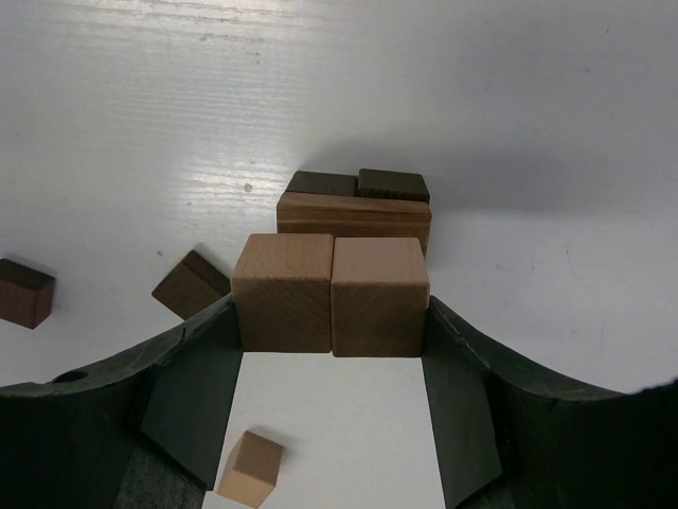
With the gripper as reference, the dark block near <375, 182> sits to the right.
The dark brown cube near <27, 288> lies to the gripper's left.
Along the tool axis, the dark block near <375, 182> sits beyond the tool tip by 2.1 inches.
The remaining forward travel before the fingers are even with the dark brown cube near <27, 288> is 1.6 inches.
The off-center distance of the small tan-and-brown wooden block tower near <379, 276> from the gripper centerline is 0.6 inches right.
